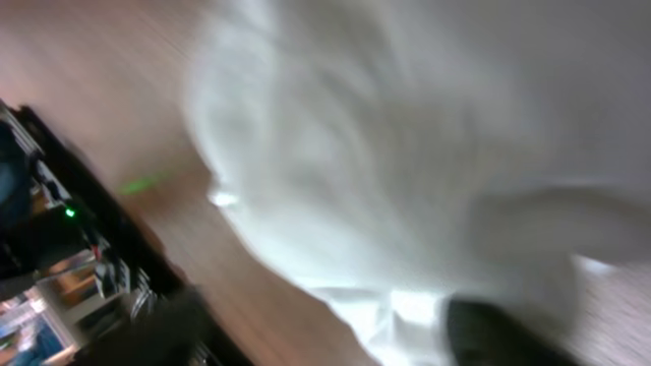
Q: what's the in-plane offset to the cloth at <421, 130> from the tool tip's line
A: Right by 3.7 cm, then up by 3.7 cm.
Q: What distance is the cloth at <421, 130> from the camera at?
A: 12.4 cm.
